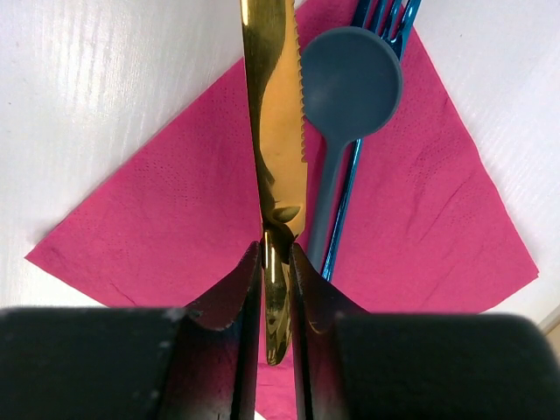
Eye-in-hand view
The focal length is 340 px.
Question: I'd like to know the distance between the spot at column 192, row 116 and the spot at column 475, row 49.
[A] 11.8 cm
[B] 38.4 cm
[C] 17.5 cm
[D] 25.9 cm
Answer: [A] 11.8 cm

Question: how about the spot at column 192, row 116, is it farther than 30 cm from the camera
[A] Yes
[B] No
Answer: [B] No

Question: What is the Euclidean distance between the spot at column 75, row 227 and the spot at column 326, row 150?
[A] 12.5 cm
[B] 7.3 cm
Answer: [A] 12.5 cm

Question: How much distance separates the camera from the spot at column 326, row 150?
[A] 15.2 cm
[B] 8.6 cm
Answer: [A] 15.2 cm

Question: Judging from the image, how far is the spot at column 59, row 35 from the spot at column 341, row 88?
[A] 6.2 cm
[B] 18.3 cm
[C] 3.6 cm
[D] 10.6 cm
Answer: [D] 10.6 cm

Question: I'd like the distance from the camera to the spot at column 475, row 49.
[A] 13.7 cm
[B] 6.8 cm
[C] 27.3 cm
[D] 3.4 cm
Answer: [A] 13.7 cm

Question: Compared with the spot at column 59, row 35, is the spot at column 75, row 227 closer to the camera?
[A] Yes
[B] No
Answer: [B] No

